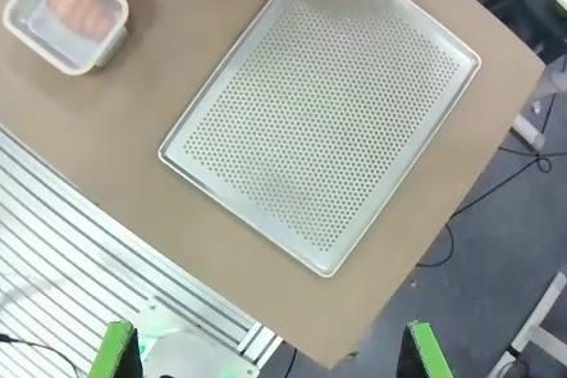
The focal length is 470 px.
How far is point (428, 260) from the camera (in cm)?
157.2
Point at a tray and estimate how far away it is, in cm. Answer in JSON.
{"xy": [320, 105], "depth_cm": 64.7}
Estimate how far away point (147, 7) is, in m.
0.638
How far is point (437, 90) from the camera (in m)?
0.642
